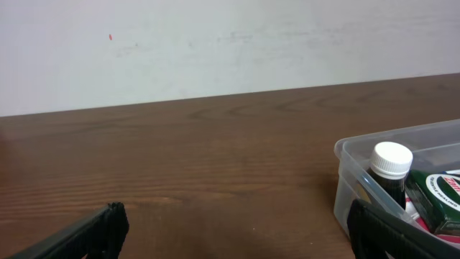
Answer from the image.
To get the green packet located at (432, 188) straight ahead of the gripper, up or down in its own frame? down
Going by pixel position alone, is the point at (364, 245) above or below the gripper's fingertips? below
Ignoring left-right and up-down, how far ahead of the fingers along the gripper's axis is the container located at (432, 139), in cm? 17.0
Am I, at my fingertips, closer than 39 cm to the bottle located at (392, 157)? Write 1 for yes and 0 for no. 1
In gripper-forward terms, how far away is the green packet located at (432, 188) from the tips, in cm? 11.4
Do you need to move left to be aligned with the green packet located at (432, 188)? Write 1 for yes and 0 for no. 0
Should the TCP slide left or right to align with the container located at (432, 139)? right
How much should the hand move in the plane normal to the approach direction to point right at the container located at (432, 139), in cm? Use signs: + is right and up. [23.8, -5.9]
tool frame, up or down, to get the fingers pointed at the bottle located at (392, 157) down
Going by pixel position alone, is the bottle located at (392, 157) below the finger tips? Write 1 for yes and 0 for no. 0
